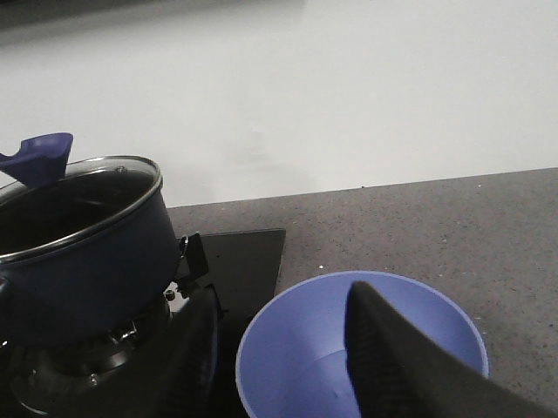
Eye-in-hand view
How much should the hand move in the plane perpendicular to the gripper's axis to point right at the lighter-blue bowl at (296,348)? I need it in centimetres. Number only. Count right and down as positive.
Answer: +1.3, +15.2
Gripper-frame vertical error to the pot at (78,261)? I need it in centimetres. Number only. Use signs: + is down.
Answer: +7.4
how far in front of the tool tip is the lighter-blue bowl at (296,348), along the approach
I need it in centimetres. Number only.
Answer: 17.0
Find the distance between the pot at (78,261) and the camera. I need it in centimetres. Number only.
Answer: 29.7
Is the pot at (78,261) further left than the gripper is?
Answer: yes
